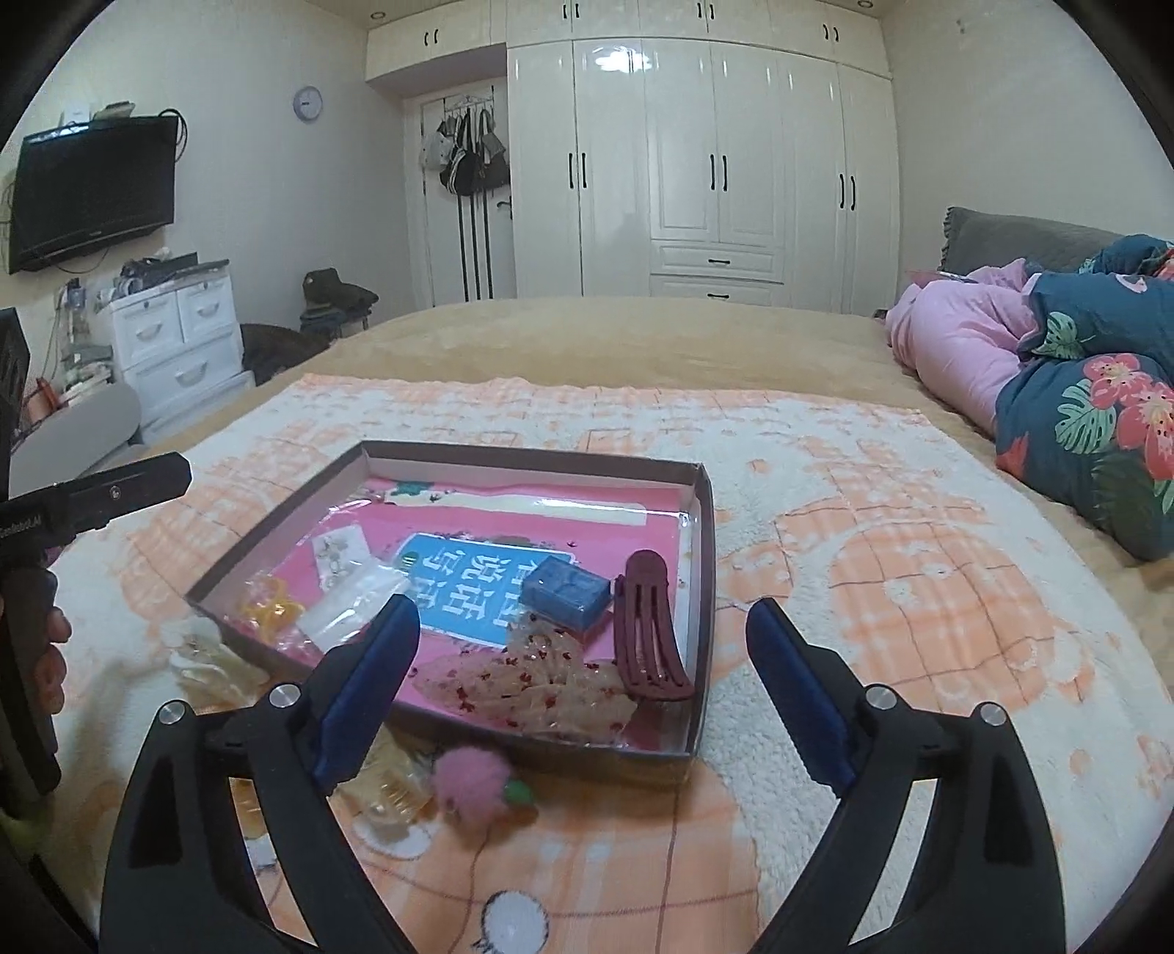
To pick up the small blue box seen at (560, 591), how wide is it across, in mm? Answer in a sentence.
That'd be about 45mm.

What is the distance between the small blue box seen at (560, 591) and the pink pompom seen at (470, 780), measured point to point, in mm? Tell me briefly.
Estimated: 112mm.

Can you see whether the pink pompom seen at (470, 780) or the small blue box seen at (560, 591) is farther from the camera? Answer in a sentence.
The small blue box lies farther out.

